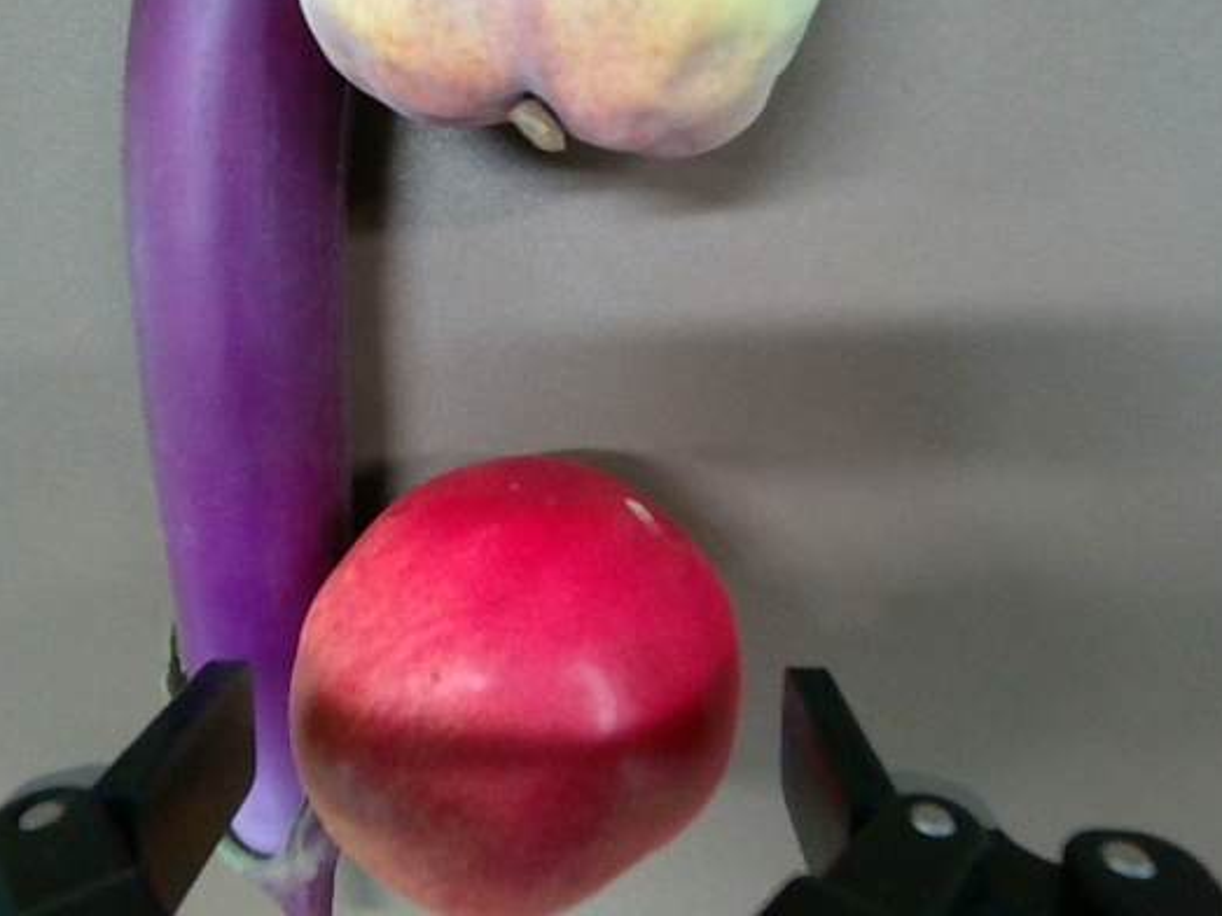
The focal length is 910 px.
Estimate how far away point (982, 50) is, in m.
0.172
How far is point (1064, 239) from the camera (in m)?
0.175
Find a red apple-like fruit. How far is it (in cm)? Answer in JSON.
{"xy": [515, 706], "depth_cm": 13.6}
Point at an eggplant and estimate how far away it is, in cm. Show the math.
Location: (234, 96)
Edge pixels: (136, 335), (344, 335)
Size in the image = 344 - 136 = 208 px
Actual size ≈ 3.8 cm
Depth = focal length × actual size / size in the image = 910 × 3.8 / 208 = 16.6 cm
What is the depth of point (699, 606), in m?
0.156
